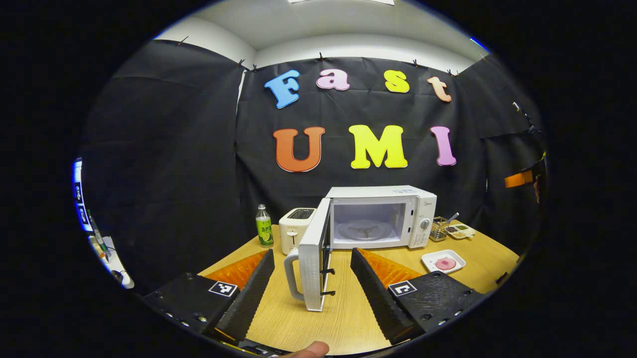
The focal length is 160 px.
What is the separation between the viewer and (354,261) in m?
0.137

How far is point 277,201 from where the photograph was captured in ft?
3.036

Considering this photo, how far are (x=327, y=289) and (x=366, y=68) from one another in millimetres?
1359

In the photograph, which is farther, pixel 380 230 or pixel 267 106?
pixel 267 106

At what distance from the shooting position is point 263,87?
900 mm

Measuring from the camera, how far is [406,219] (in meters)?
0.487

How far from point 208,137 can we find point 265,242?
0.716 meters

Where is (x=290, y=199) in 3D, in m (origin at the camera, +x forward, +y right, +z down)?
(0.916, -0.157, 0.120)

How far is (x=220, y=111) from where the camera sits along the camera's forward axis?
765 millimetres

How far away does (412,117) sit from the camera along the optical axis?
2.627 feet

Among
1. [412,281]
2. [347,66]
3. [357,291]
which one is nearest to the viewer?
[412,281]

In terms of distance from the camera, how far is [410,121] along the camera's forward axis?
0.806 meters

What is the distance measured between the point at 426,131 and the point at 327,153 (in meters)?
0.663

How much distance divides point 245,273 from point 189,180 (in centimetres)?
82.4

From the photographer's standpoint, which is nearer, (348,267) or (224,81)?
(348,267)

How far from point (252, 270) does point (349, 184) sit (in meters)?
0.815

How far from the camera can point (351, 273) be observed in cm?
39.4

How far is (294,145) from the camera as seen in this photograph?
907 millimetres

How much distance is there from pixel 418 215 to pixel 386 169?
44.2 centimetres

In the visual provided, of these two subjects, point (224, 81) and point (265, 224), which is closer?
point (265, 224)

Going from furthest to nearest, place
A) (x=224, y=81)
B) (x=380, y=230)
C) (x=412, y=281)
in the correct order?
(x=224, y=81) → (x=380, y=230) → (x=412, y=281)

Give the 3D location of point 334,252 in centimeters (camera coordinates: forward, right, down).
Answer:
(54.6, 6.4, 30.4)

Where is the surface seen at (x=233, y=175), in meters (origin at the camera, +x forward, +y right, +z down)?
(0.895, -0.520, -0.045)
